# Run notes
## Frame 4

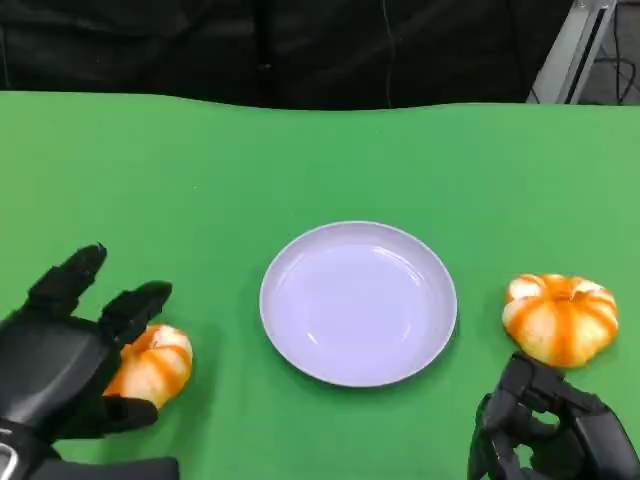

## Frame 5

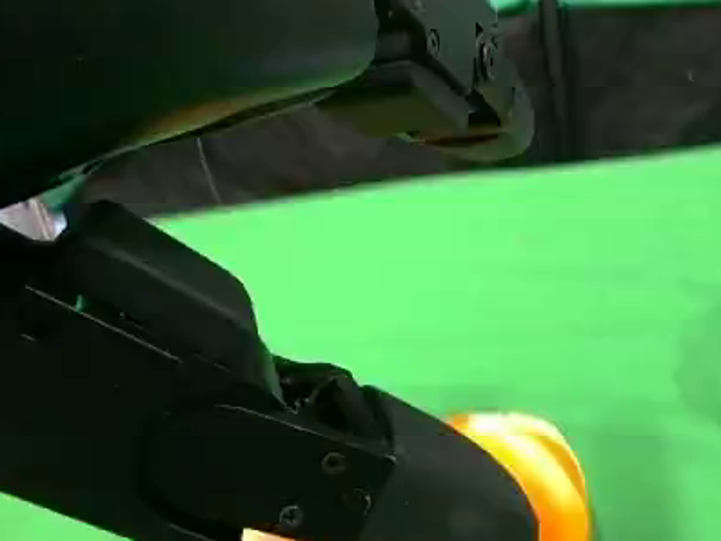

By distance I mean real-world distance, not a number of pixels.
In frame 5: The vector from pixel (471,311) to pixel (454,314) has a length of 9 mm.
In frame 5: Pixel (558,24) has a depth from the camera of 937 mm.
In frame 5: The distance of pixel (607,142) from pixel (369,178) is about 354 mm.
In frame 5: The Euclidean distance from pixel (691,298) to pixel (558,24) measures 715 mm.
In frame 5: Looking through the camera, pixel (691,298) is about 319 mm away.
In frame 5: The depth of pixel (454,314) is 366 mm.
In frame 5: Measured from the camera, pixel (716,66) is 889 mm away.
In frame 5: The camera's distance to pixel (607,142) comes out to 967 mm.
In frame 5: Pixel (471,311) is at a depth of 363 mm.
